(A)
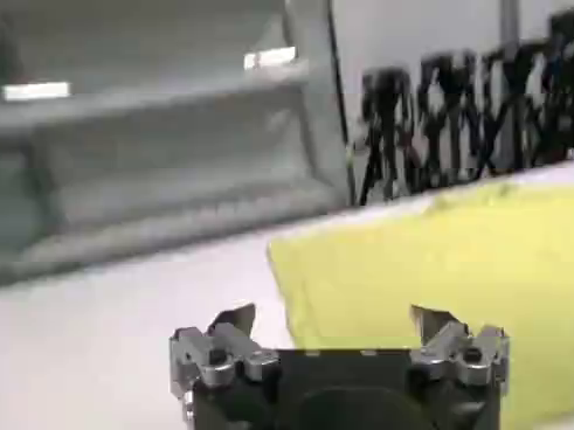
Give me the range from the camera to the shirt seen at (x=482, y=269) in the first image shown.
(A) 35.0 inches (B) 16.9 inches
(B) 16.9 inches
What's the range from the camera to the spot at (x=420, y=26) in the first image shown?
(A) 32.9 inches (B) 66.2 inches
(B) 66.2 inches
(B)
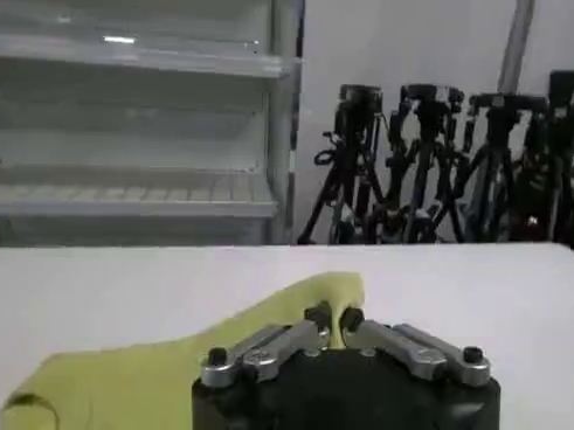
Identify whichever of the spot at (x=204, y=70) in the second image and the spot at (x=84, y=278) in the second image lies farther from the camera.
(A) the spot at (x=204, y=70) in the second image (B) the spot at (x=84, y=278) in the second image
(A) the spot at (x=204, y=70) in the second image
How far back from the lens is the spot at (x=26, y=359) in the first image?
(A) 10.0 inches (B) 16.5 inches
(B) 16.5 inches
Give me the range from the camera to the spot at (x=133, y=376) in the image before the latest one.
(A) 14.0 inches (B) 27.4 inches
(A) 14.0 inches
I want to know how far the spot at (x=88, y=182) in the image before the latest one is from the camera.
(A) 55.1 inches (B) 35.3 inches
(A) 55.1 inches
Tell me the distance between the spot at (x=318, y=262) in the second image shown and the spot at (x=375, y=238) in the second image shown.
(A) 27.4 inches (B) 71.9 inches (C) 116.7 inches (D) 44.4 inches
(A) 27.4 inches
